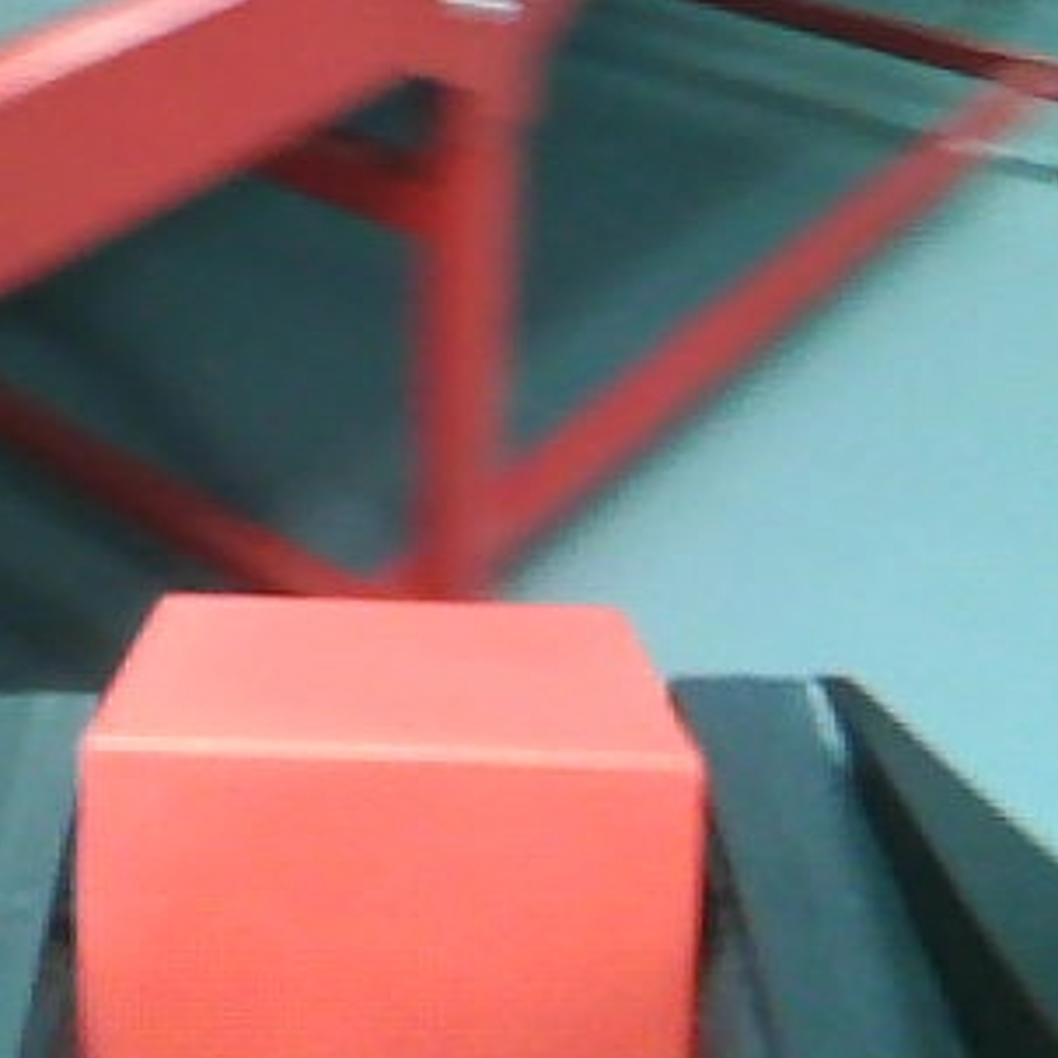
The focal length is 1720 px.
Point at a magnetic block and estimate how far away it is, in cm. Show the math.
Location: (389, 839)
Edge pixels: (78, 911), (700, 911)
Size in the image = 700 - 78 = 622 px
Real size ~ 3.6 cm
Depth = focal length * real size / size in the image = 1720 * 3.6 / 622 = 10.0 cm
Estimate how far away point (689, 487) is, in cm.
174.5
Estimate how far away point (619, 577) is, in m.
1.631
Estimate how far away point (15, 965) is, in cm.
9.2
